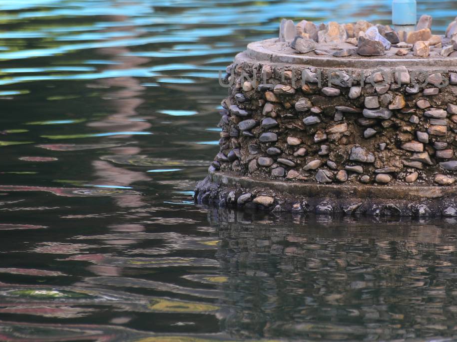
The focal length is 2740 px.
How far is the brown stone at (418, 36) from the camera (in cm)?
1634.4
